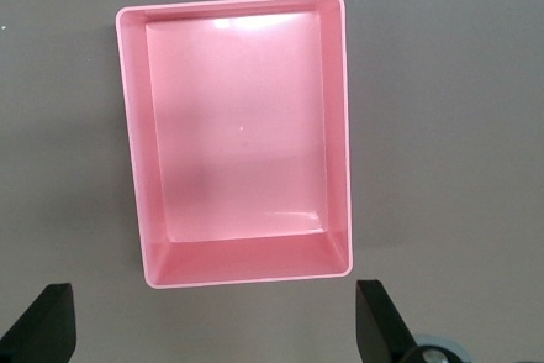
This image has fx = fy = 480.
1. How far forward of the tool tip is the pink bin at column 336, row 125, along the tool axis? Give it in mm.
407
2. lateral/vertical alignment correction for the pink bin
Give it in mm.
right: 120; up: 1
